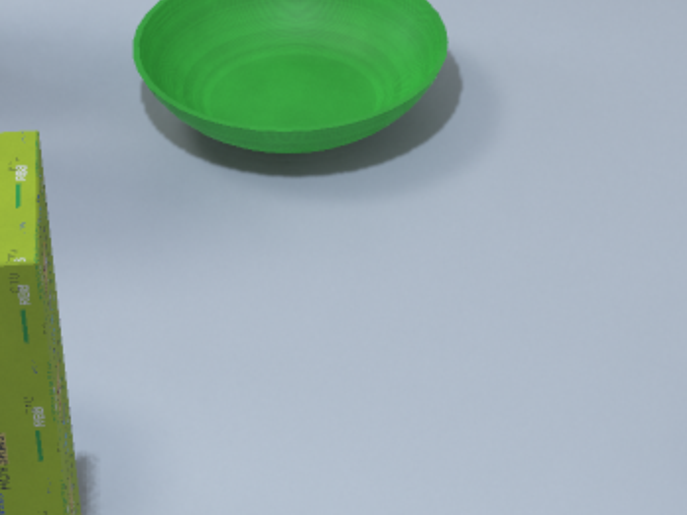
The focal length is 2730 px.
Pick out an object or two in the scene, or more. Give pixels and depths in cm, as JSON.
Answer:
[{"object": "bowl", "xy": [290, 54], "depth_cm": 128.3}]

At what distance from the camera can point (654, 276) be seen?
3.771ft

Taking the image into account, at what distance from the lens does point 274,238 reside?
1.18m

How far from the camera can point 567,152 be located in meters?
1.22

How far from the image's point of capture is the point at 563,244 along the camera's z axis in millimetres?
1168

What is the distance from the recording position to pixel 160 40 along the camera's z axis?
1256mm

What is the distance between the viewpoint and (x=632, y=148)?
1.23m

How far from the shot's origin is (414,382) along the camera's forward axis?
3.600 feet
